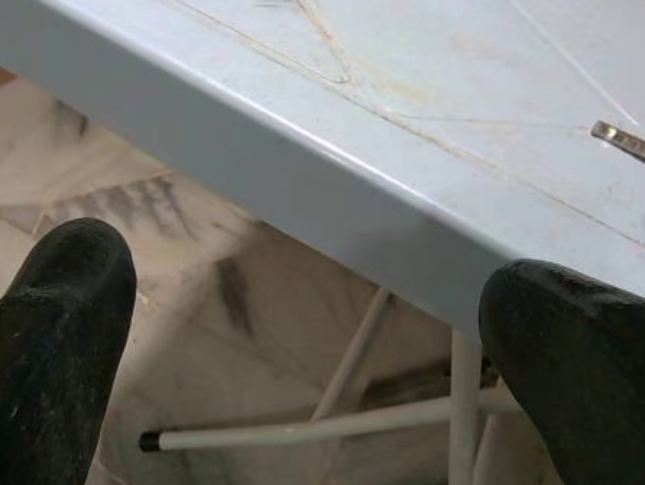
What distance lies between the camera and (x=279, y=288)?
1.002 meters

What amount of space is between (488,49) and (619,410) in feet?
0.713

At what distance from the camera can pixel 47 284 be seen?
0.244 ft

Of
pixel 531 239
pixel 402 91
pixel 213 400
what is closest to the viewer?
pixel 531 239

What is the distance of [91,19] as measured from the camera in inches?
7.75

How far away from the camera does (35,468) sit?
61 mm

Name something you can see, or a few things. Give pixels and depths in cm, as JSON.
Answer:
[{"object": "white table legs", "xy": [305, 427], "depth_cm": 77.0}]

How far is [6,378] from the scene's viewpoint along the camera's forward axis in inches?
2.28

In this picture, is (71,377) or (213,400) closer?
(71,377)

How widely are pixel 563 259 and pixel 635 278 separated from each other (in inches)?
0.94

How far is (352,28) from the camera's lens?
24.0 centimetres

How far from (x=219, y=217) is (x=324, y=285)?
0.228 meters

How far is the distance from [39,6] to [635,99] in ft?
0.806

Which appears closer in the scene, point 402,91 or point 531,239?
point 531,239

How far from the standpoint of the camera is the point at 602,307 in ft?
0.261

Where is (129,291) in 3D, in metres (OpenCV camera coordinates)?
(-0.032, 0.008, 0.096)

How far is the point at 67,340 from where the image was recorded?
6.8cm

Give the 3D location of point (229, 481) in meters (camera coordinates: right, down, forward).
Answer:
(-0.132, 0.336, 0.819)
